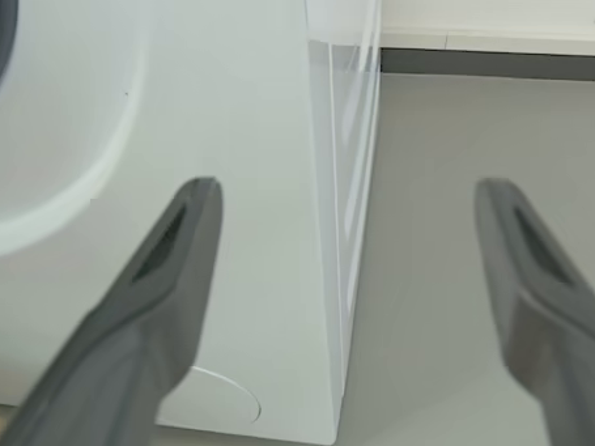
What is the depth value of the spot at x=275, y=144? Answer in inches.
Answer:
Approximately 12.3 inches
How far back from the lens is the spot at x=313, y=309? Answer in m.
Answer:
Approximately 0.410 meters
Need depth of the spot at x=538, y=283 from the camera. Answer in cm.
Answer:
Approximately 9.0 centimeters
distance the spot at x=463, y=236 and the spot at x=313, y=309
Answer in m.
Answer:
Approximately 0.371 meters
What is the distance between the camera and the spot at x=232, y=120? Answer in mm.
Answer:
Approximately 305 millimeters
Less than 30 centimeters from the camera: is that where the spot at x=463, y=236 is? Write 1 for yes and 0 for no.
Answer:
0
